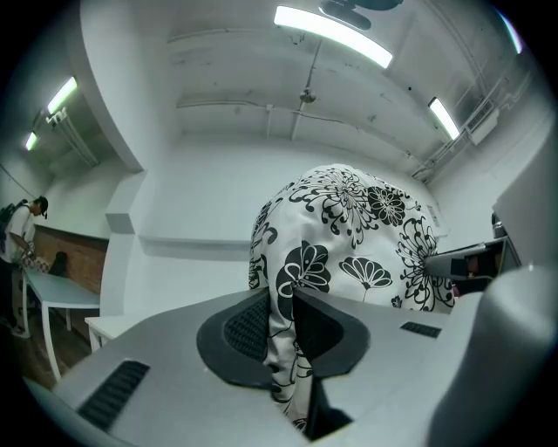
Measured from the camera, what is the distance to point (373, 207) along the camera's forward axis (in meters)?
0.156

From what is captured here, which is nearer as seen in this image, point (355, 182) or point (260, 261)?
point (260, 261)

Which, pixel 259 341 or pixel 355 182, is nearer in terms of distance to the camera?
pixel 259 341

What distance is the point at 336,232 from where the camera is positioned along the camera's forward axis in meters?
0.123

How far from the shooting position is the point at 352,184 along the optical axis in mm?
156

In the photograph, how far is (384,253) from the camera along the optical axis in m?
0.139

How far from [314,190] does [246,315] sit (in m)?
0.118

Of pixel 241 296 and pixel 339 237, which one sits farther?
pixel 339 237

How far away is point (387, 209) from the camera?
16.1 cm

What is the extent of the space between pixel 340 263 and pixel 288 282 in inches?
2.47

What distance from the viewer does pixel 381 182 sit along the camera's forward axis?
0.178 m

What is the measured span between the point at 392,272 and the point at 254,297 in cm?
16.7

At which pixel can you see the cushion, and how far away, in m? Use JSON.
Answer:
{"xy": [349, 237], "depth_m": 0.128}

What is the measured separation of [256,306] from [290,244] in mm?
52

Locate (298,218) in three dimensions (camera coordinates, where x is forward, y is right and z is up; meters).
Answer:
(0.113, 0.016, 0.004)

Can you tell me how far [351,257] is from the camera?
5.05 inches

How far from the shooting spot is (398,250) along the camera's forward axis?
144 mm

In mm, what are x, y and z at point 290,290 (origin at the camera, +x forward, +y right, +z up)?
(90, 8, -49)
